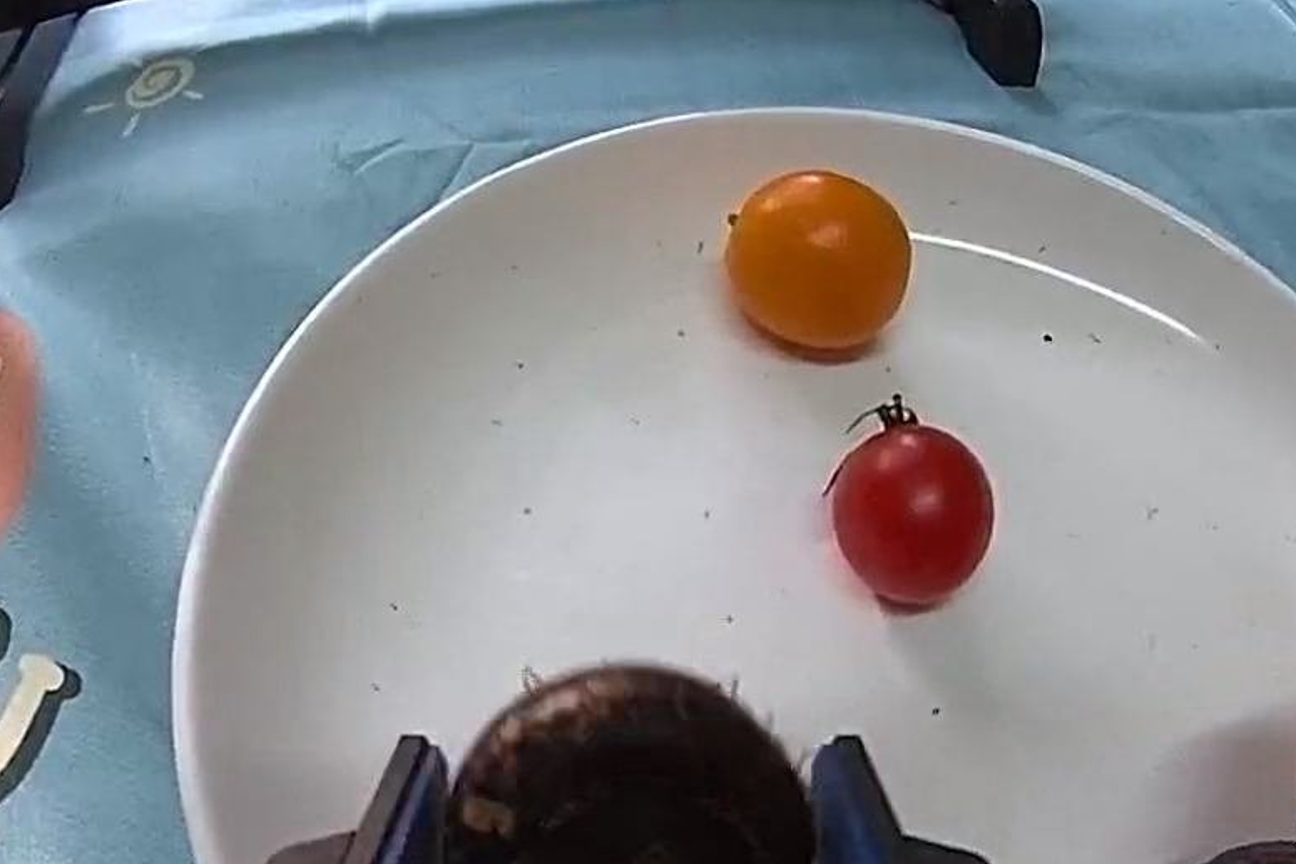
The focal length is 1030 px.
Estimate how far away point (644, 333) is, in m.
0.222
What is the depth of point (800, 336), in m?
0.216
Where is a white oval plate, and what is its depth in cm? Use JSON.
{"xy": [525, 443], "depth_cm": 20.4}
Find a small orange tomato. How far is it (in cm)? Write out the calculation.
Position in the image: (813, 248)
Edges: (728, 243), (907, 279)
Size in pixels = sqrt((907 - 728)**2 + (279 - 243)**2) = 183 px
Actual size ~ 3.9 cm
Distance = focal length * actual size / size in pixels = 1030 * 3.9 / 183 = 22.0 cm
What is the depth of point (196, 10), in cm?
32.1
